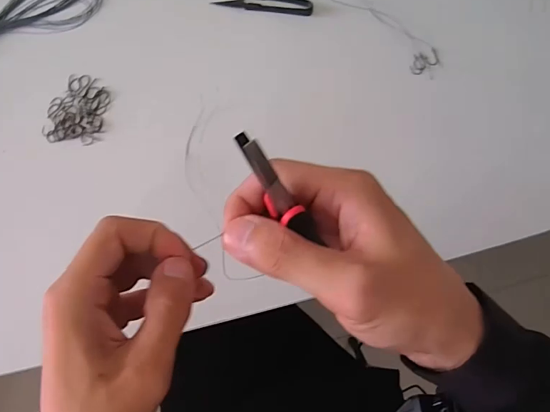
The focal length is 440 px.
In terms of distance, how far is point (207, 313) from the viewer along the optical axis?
0.34 meters

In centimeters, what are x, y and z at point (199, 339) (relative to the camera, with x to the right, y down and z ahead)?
(-8.6, 15.3, 48.1)

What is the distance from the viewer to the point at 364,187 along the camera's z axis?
0.647ft

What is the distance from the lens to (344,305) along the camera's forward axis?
6.78 inches

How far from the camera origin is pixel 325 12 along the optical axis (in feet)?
1.35

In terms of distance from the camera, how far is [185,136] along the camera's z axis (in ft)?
1.22

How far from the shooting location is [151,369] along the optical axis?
6.89 inches

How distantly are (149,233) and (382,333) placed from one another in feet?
0.38

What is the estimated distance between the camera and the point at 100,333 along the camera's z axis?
17.8 centimetres

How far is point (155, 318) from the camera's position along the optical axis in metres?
0.18

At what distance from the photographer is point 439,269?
18.7 cm

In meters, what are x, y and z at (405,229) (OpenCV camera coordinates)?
(0.059, 0.009, 0.191)

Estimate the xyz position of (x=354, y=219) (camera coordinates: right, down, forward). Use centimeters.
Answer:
(3.5, 0.5, 19.3)
